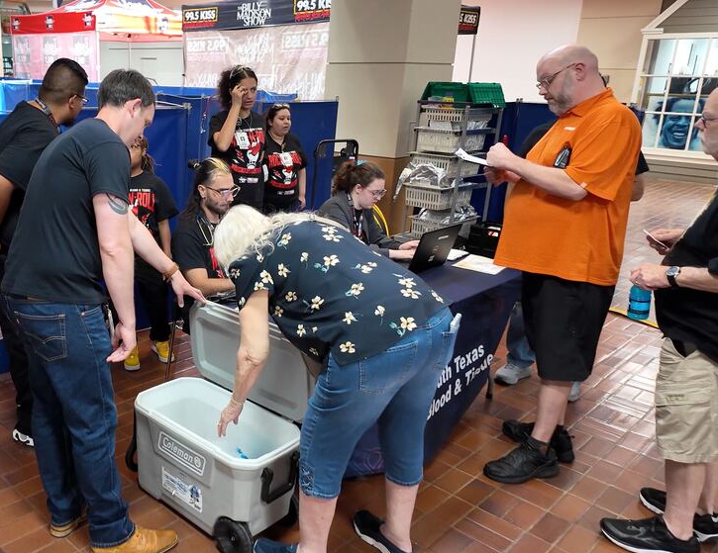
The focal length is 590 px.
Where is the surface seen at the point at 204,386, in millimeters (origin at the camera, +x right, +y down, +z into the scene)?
(-618, 440, 2383)

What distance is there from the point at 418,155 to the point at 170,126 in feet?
7.24

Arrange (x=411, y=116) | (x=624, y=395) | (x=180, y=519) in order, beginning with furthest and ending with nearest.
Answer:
(x=411, y=116) → (x=624, y=395) → (x=180, y=519)

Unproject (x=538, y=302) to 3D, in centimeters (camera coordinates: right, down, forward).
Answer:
(75, 11, 248)

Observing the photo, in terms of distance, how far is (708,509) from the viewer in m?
2.28

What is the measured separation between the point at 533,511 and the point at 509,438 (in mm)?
556

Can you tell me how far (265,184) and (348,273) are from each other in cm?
232

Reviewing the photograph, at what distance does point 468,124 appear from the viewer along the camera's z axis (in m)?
5.09

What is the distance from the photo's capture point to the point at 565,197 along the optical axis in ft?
7.53

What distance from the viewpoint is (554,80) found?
2330mm

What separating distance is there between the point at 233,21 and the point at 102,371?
7.88 metres

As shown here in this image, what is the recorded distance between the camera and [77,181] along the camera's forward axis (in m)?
1.65

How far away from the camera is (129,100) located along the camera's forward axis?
5.74ft

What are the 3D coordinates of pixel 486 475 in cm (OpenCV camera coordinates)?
(56, 87, 261)

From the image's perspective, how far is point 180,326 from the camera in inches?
135

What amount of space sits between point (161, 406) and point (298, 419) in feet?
1.82

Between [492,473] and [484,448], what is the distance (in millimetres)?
255

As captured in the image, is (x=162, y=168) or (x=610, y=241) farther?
(x=162, y=168)

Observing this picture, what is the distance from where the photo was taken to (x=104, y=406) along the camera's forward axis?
1.83 meters

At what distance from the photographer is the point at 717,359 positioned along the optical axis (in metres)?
1.91

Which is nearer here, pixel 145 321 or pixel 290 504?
pixel 290 504

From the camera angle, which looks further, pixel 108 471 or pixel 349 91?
pixel 349 91

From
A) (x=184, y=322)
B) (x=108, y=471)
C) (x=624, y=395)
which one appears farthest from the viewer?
(x=624, y=395)
